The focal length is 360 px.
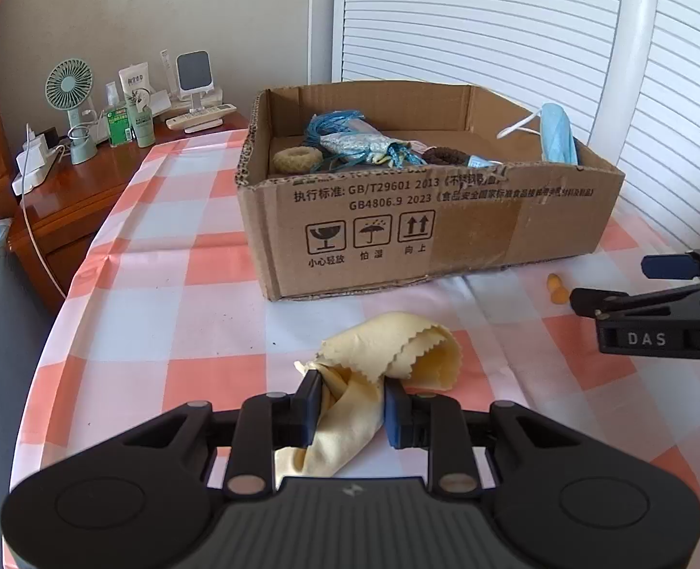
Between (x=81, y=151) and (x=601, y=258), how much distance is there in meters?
0.80

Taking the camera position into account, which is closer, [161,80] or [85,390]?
[85,390]

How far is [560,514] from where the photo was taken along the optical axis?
0.04 m

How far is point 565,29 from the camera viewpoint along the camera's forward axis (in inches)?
14.29

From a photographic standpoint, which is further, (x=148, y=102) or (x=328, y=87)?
(x=148, y=102)

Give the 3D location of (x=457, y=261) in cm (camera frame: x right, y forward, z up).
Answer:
(6.5, 21.3, 1.4)

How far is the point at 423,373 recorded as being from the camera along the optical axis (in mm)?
146

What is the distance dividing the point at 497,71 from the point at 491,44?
0.05m

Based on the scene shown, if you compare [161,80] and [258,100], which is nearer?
[258,100]

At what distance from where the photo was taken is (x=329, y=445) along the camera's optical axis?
12.4cm

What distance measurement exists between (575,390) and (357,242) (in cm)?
14.6

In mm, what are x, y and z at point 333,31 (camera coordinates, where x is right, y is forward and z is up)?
(-47, 819, 700)

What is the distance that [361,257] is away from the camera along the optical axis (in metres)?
0.20

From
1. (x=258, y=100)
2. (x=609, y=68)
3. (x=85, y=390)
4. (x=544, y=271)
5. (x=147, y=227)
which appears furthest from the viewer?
(x=609, y=68)

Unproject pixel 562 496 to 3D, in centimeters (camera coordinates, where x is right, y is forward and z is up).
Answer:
(3.9, 4.9, -3.8)

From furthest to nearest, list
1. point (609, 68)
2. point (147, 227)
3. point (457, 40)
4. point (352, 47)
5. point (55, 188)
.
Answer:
1. point (352, 47)
2. point (457, 40)
3. point (55, 188)
4. point (609, 68)
5. point (147, 227)

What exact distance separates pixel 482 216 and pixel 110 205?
501 millimetres

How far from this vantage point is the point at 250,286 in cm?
21.8

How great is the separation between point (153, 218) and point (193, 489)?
0.889 ft

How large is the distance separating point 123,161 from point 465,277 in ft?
1.90

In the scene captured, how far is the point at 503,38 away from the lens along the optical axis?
0.46 metres

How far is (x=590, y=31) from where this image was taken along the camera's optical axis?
33.1cm

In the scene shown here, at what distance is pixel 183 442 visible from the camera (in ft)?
0.23
